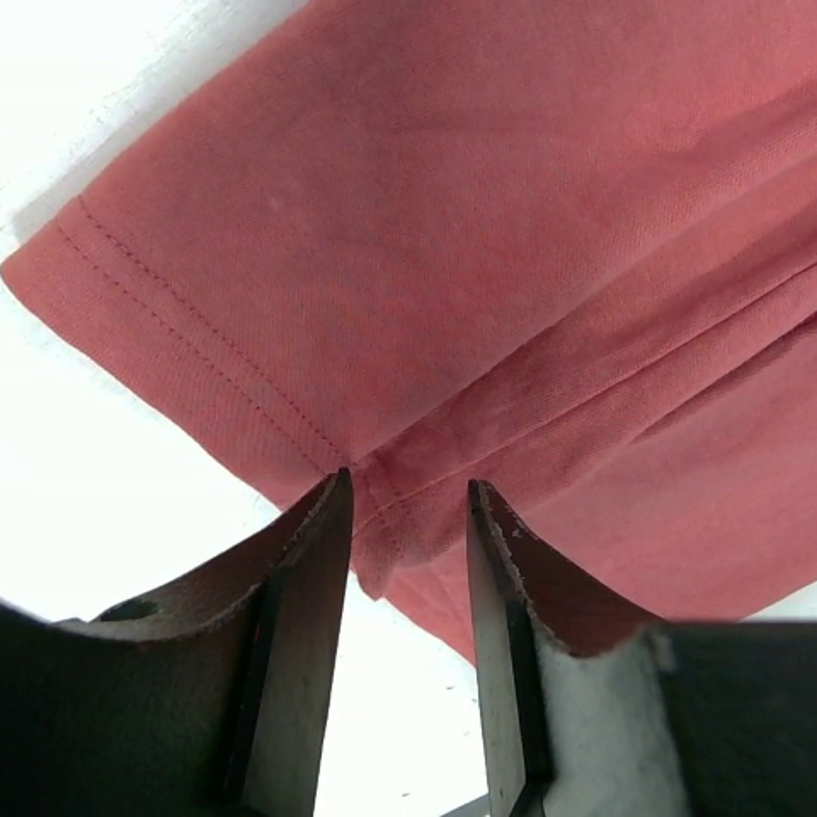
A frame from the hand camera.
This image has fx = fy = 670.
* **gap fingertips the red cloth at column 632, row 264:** 7.3 cm
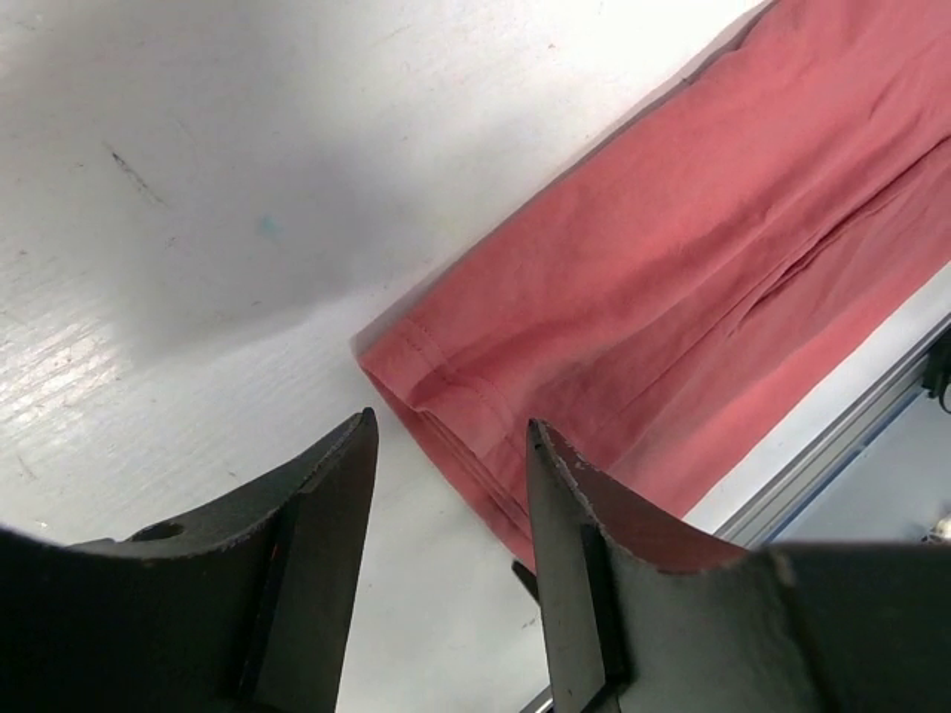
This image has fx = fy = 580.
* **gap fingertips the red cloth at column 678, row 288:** 14.3 cm
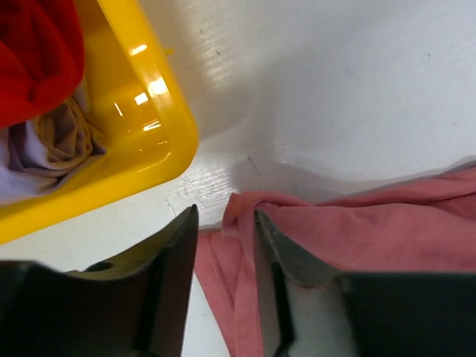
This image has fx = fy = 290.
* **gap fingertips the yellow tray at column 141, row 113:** 8.1 cm
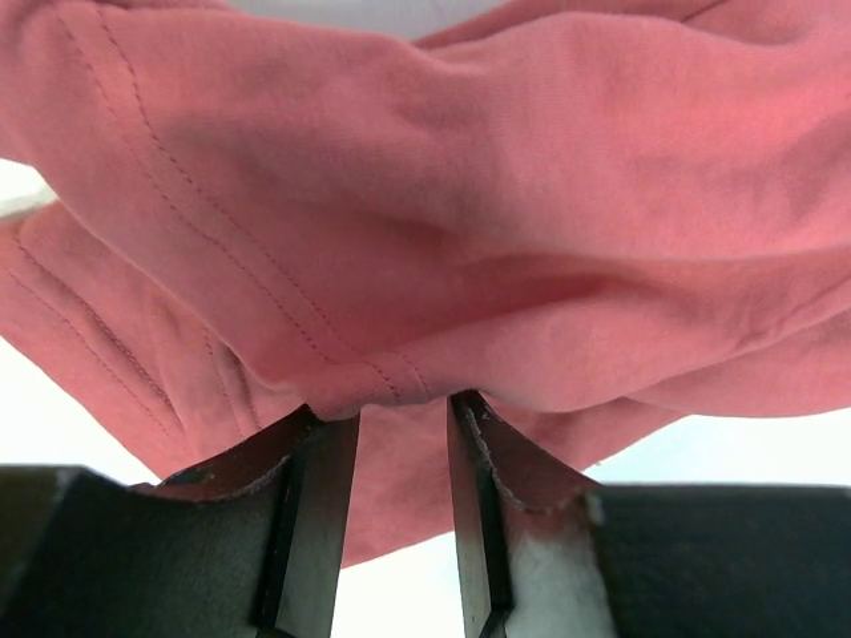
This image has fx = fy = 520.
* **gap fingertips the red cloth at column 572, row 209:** 6.8 cm
